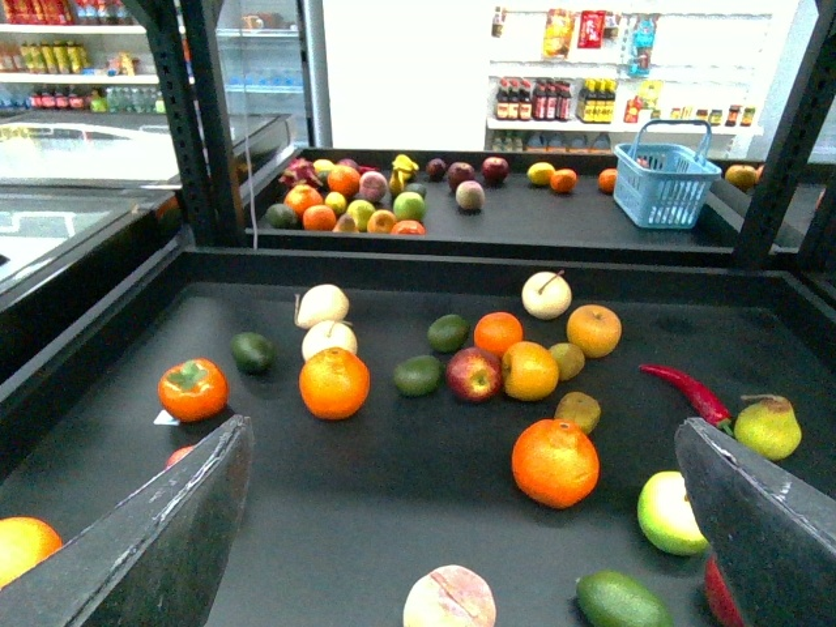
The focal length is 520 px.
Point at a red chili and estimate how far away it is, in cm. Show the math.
Location: (707, 404)
Endpoints: (656, 365), (730, 422)
Span in pixels = √((730 - 656)² + (422 - 365)²) = 93 px
Real span ≈ 14.1 cm
Distance from the camera = focal length × real span / span in pixels = 520 × 14.1 / 93 = 78.8 cm
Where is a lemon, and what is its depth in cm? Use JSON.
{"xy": [541, 173], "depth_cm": 183.1}
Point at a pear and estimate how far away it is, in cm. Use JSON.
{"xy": [767, 427], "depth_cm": 67.3}
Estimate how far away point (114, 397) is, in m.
0.78
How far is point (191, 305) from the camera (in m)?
1.03
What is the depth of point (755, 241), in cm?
105.4
